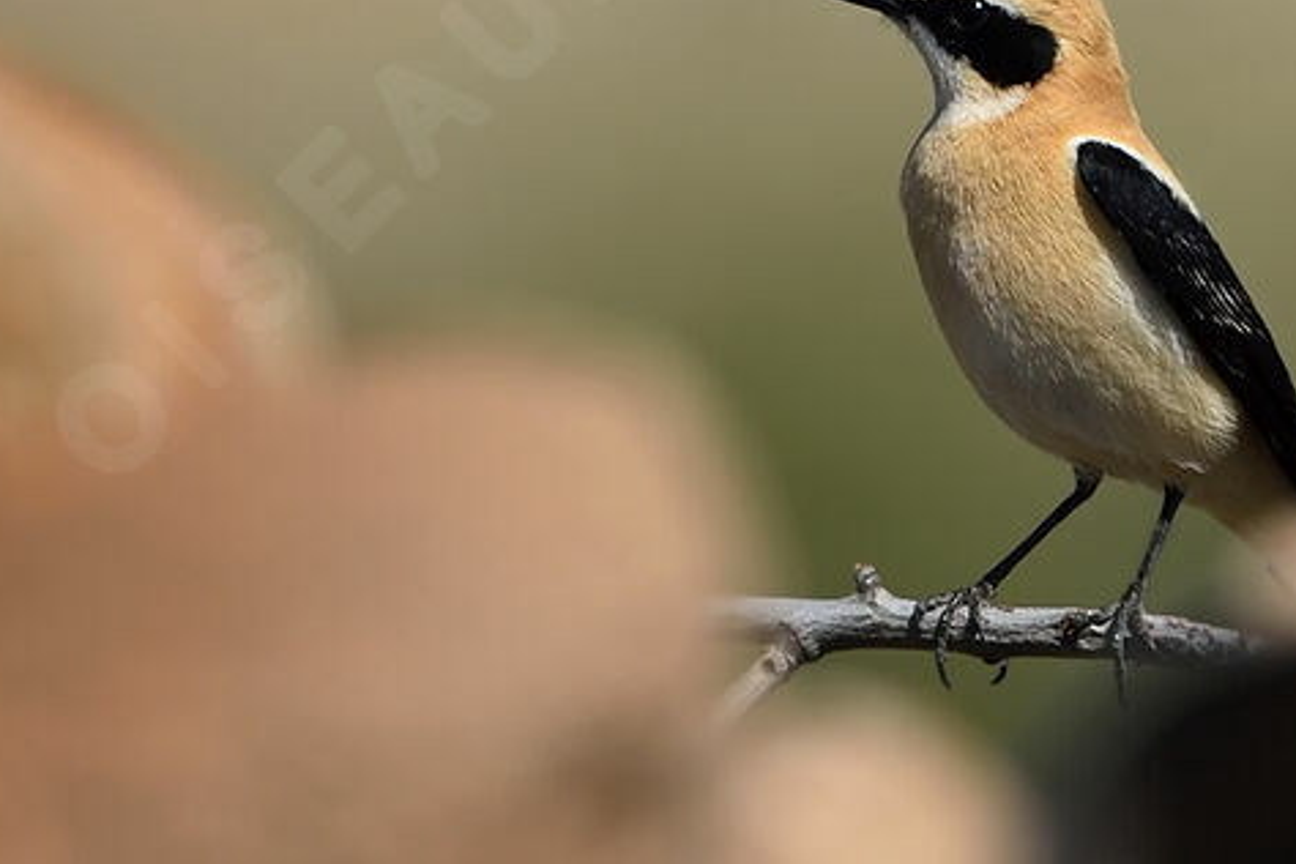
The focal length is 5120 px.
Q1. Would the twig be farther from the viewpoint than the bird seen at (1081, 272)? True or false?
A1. False

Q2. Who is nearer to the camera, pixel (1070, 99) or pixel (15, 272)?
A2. pixel (15, 272)

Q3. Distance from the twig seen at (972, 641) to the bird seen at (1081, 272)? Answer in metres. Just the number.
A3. 0.193

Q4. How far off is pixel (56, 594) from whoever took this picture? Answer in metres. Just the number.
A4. 0.431

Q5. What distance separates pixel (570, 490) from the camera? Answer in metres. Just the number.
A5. 0.424

